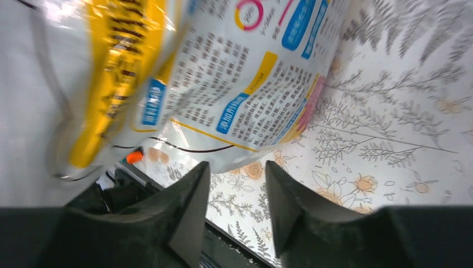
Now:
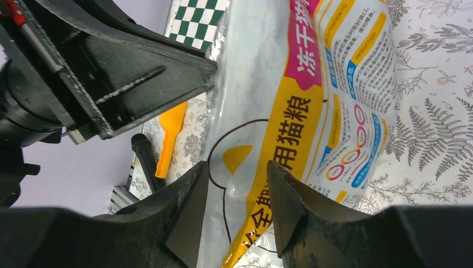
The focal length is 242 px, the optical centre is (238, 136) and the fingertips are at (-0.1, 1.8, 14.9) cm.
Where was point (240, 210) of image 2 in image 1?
[76, 51]
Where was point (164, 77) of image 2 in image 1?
out of view
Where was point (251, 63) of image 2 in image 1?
out of view
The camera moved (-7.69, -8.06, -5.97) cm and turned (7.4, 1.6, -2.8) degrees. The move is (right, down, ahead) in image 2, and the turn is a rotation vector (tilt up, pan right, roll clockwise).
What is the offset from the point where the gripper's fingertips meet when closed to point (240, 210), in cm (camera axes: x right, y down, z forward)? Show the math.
Match in image 1: (76, 51)
Lens distortion: small
With the camera's turn undone = (76, 51) rotated by (-7.4, -1.6, 2.8) degrees = (76, 76)
Disparity in x = 76 - 240 = -164 px
Pixels from centre = 76 - 238 = -162 px
Depth = (focal length · move right - pixels from centre · move ahead) / disparity = (242 · (-7.69) - (-162) · (-5.97)) / (-164) = (-1860.98 - 967.14) / (-164) = -2828.12 / (-164) = 17.2 cm
Right of the camera = (x - centre x) · depth / focal length = (240 - 238) · 17.2 / 242 = 0.1 cm
Down from the camera = (y - centre y) · depth / focal length = (210 - 136) · 17.2 / 242 = 5.3 cm
Offset = (right, down, depth) - fingertips = (0.1, 5.3, 17.2) - (-0.1, 1.8, 14.9) = (0.2, 3.5, 2.3) cm
Is that point where the fingertips would close? no
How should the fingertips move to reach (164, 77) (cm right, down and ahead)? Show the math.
Match in image 1: out of view, so can't triangulate
Depth by eye ≈ 15.0 cm
Right of the camera = (x - centre x) · depth / focal length = (164 - 238) · 15.0 / 242 = -4.6 cm
Down from the camera = (y - centre y) · depth / focal length = (77 - 136) · 15.0 / 242 = -3.7 cm
Offset = (right, down, depth) - fingertips = (-4.6, -3.7, 15.0) - (-0.1, 1.8, 14.9) = (-4.5, -5.5, 0.1) cm
Is that point where the fingertips would close? no
